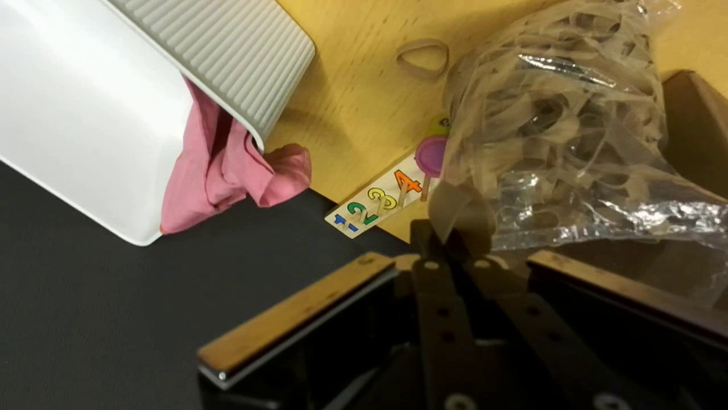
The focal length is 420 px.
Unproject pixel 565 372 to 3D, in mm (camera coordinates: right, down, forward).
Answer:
(36, 30, 74)

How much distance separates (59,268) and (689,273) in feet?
1.744

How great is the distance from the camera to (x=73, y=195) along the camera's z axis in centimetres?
45.4

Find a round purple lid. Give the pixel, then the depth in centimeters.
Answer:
[430, 156], 42.4 centimeters

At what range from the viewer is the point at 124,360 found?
1.375ft

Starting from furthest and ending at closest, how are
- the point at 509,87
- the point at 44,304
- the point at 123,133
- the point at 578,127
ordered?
the point at 123,133
the point at 44,304
the point at 509,87
the point at 578,127

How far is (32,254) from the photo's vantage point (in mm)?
430

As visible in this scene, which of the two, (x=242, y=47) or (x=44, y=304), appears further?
(x=44, y=304)

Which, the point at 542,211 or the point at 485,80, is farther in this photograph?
the point at 485,80

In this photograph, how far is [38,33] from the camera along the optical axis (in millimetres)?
493

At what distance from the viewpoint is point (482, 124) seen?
23.5 centimetres

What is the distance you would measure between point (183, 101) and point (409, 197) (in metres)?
0.308

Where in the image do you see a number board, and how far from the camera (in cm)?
(379, 200), 53.9 cm

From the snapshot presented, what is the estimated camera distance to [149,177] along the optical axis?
1.685ft

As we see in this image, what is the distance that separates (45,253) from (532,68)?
1.599 feet

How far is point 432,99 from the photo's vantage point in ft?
1.394

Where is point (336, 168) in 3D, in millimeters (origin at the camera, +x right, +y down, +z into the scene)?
(-33, -47, 534)

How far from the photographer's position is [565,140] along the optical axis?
0.680ft

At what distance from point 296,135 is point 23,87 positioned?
30.3cm

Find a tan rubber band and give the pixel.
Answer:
(506, 145)
